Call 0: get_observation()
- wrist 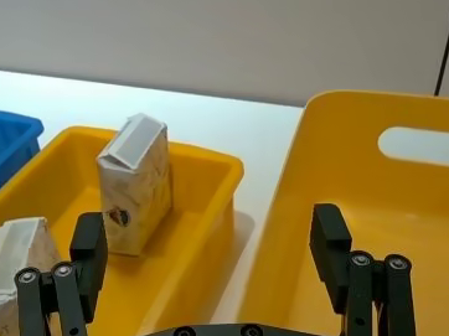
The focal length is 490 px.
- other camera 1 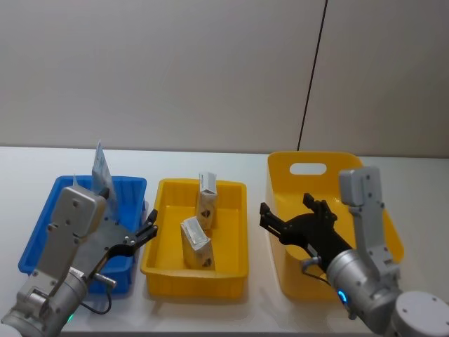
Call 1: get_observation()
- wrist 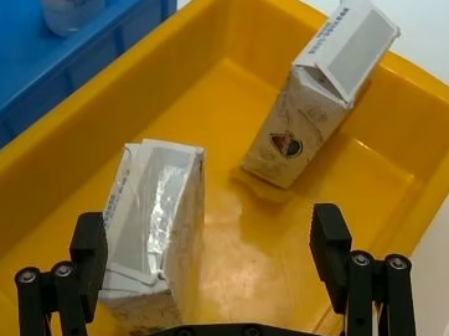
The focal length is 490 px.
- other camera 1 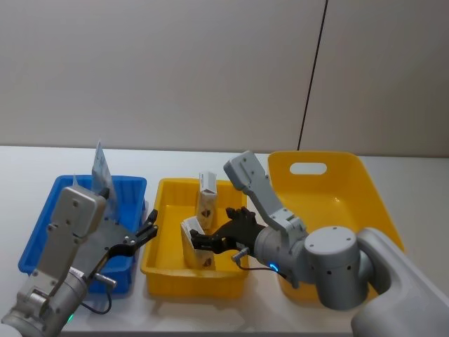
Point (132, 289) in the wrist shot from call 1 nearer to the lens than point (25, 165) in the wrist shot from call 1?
Yes

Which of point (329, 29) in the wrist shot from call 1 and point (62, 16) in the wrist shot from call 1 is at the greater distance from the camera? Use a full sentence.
Given point (329, 29) in the wrist shot from call 1 and point (62, 16) in the wrist shot from call 1, the farther one from the lens is point (62, 16) in the wrist shot from call 1.

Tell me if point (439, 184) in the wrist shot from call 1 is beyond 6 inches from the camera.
Yes

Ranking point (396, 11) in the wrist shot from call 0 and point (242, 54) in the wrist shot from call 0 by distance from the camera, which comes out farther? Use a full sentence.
From the camera's viewpoint, the farther of point (396, 11) in the wrist shot from call 0 and point (242, 54) in the wrist shot from call 0 is point (242, 54) in the wrist shot from call 0.

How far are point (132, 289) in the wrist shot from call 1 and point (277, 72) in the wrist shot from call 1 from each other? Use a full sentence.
The estimated distance from point (277, 72) in the wrist shot from call 1 to point (132, 289) in the wrist shot from call 1 is 8.3 inches.

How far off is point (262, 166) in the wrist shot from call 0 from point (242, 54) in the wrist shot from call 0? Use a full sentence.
The straight-line distance between point (242, 54) in the wrist shot from call 0 and point (262, 166) in the wrist shot from call 0 is 6.1 inches.

